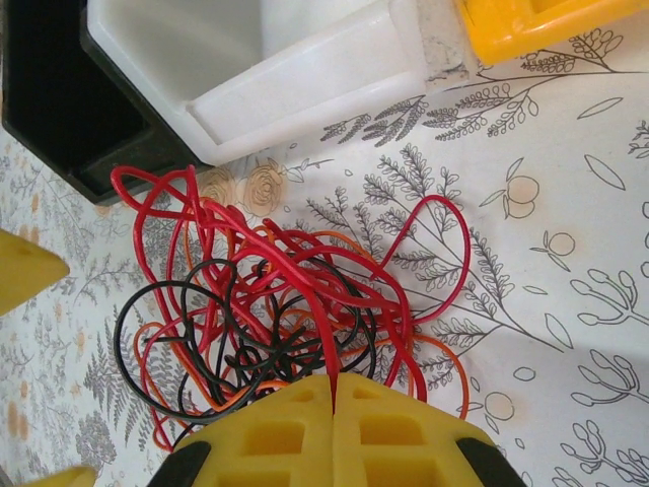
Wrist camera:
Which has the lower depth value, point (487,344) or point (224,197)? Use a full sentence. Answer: Of point (224,197) and point (487,344), the one nearer the lens is point (487,344).
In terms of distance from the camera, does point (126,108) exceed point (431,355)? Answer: yes
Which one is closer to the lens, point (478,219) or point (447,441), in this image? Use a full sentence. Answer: Point (478,219) and point (447,441) differ in depth, and the closer of them is point (447,441).
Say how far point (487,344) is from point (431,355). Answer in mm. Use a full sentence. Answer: Measured point to point, point (487,344) and point (431,355) are 20 millimetres apart.
